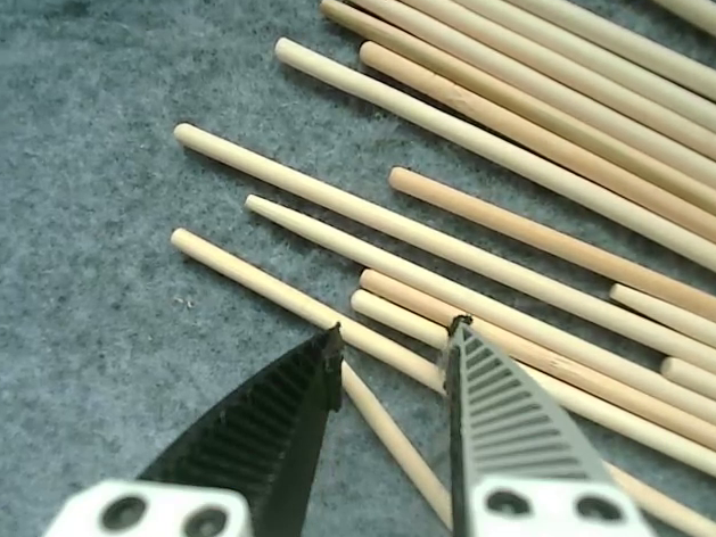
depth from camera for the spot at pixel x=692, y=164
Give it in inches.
4.9 inches

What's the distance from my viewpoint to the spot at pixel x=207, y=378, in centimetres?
14.0 centimetres

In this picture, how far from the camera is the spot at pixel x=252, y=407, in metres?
0.099 metres

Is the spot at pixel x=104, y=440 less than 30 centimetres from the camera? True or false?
True

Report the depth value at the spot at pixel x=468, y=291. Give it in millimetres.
129 millimetres

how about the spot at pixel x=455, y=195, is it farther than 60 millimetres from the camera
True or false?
True

